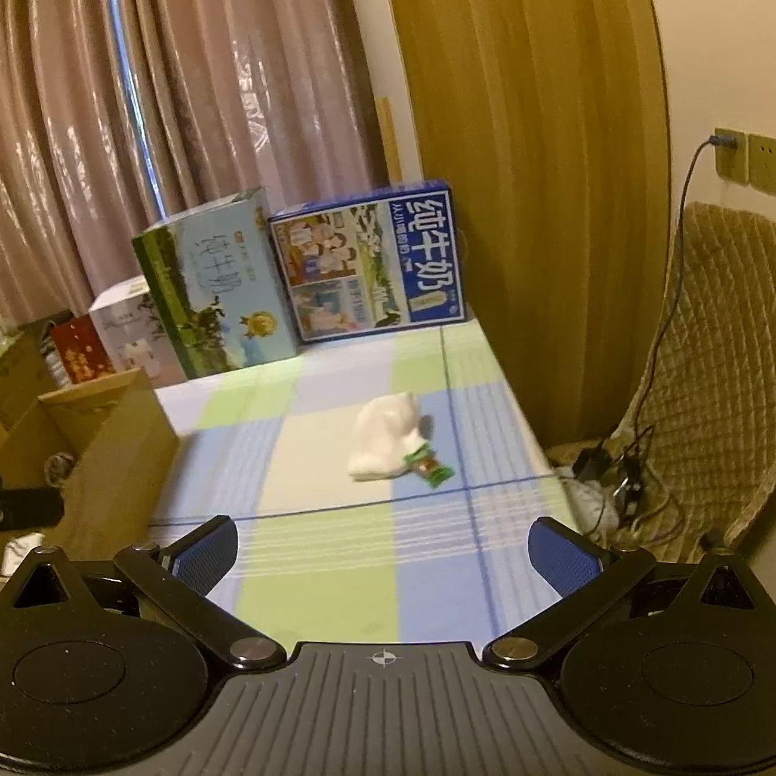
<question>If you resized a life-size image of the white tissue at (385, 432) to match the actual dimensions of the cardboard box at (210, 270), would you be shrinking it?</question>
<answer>No</answer>
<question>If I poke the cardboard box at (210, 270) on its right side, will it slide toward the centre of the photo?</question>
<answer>No</answer>
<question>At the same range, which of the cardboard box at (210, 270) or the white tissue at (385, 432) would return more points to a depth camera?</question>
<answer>The cardboard box</answer>
